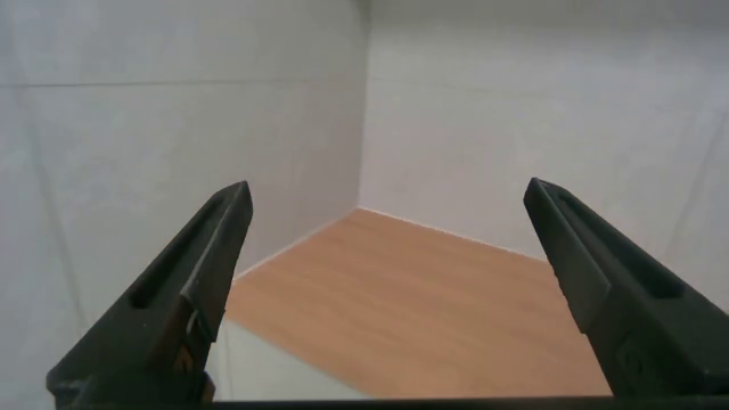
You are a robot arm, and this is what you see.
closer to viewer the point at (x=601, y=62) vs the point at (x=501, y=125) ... The point at (x=601, y=62).
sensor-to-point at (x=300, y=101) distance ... 83.9 cm.
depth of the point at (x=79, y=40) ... 45.9 cm.
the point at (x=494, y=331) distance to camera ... 70.5 cm.
